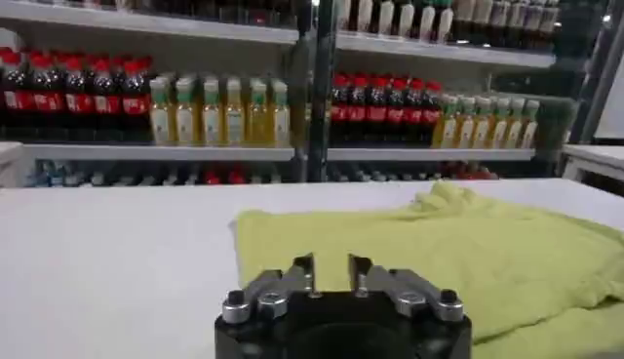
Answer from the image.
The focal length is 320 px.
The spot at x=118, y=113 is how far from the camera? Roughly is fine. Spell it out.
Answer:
ninety-three centimetres
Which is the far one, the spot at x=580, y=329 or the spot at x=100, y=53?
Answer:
the spot at x=100, y=53
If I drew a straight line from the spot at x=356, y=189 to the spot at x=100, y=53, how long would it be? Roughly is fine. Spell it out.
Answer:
one hundred eight centimetres
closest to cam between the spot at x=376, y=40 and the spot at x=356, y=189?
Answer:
the spot at x=356, y=189
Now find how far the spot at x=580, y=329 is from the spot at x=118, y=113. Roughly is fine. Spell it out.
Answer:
one hundred eight centimetres
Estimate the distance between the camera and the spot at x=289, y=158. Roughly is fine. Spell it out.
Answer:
one hundred five centimetres
